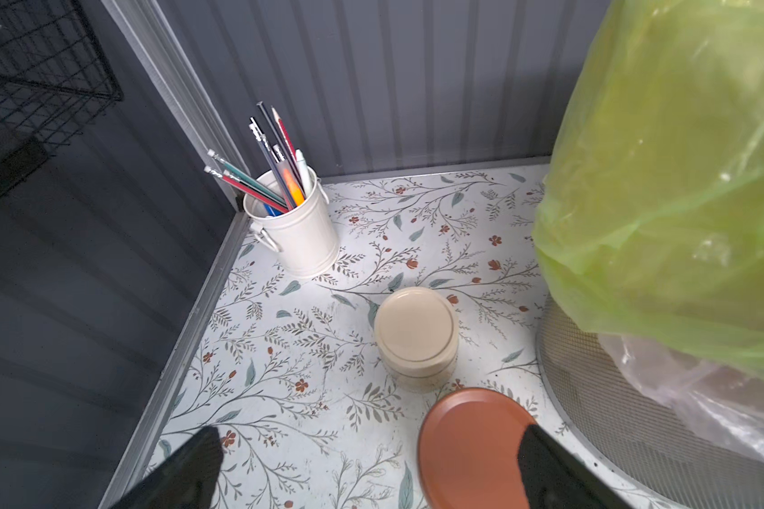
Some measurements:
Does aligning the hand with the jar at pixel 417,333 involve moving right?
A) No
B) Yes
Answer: B
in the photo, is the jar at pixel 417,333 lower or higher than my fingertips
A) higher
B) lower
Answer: A
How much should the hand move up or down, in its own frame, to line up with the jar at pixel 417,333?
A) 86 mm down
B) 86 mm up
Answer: A
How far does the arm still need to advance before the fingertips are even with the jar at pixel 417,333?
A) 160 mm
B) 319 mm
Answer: A
